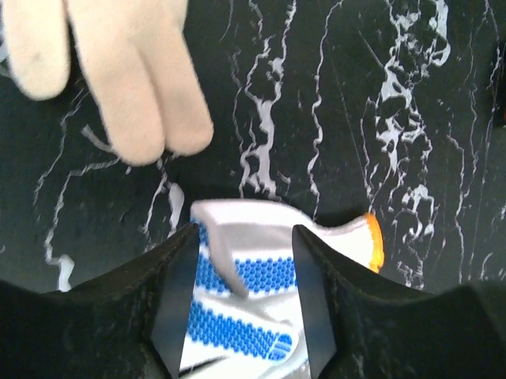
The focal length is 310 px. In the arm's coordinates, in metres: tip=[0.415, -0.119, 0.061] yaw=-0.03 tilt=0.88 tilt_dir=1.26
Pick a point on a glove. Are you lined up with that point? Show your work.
Glove: at (139, 74)
Going straight down, the gripper lands at: (228, 222)
Offset right in the picture: about -0.048 m
Offset up in the picture: about 0.081 m
Picture right, in the arm's axes = (cos(yaw), sin(yaw)) = (cos(-0.03), sin(-0.03)) = (1.000, -0.030)
Picture up, in the arm's axes = (-sin(yaw), cos(yaw)) = (0.030, 1.000)
Move = offset right * picture right + offset up * picture up = -0.048 * (1.000, -0.030) + 0.081 * (0.030, 1.000) = (-0.046, 0.082) m
Target = tip + move = (0.415, -0.119) + (-0.046, 0.082) = (0.369, -0.037) m
Length of the move = sqrt((-0.046)^2 + 0.082^2) = 0.094 m
Lined up (within 0.02 m)? 0.094 >= 0.02, so no
